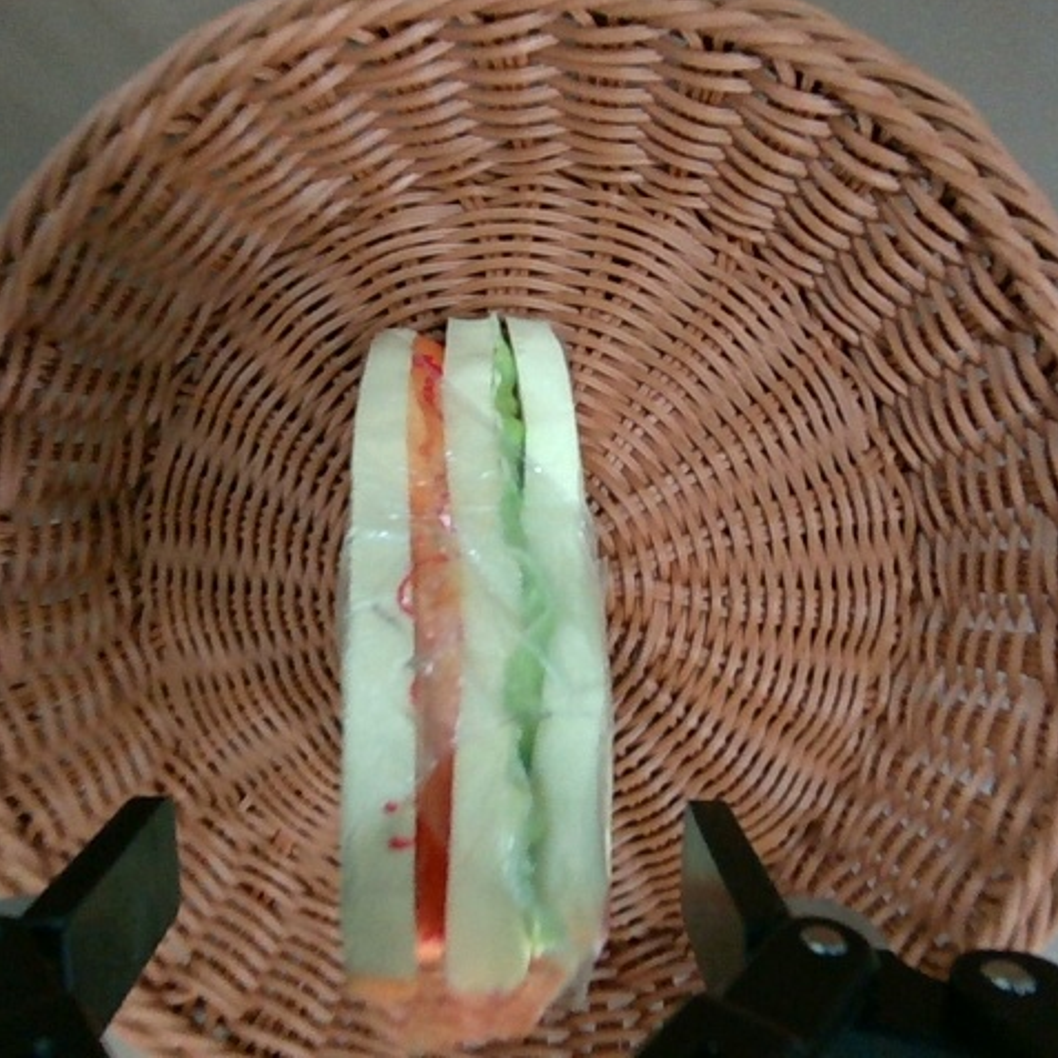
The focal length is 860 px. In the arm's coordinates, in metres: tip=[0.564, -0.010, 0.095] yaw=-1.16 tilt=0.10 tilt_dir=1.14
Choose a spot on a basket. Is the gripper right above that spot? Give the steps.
Basket: at (850, 327)
Spot straight below the gripper: (436, 812)
Gap right in the picture ≈ 0.100 m
Gap up in the picture ≈ 0.099 m
Picture right, in the arm's axes = (cos(yaw), sin(yaw)) = (cos(-1.16), sin(-1.16)) = (0.399, -0.917)
Picture up, in the arm's axes = (-sin(yaw), cos(yaw)) = (0.917, 0.399)
Move = gap right × picture right + gap up × picture up = 0.100 × (0.399, -0.917) + 0.099 × (0.917, 0.399) = (0.131, -0.052) m
Goal = tip + move = (0.564, -0.010) + (0.131, -0.052) = (0.695, -0.062) m
Length of the move = √(0.131² + (-0.052)²) = 0.141 m
Lined up (within 0.02 m)? 0.141 ≥ 0.02, so no
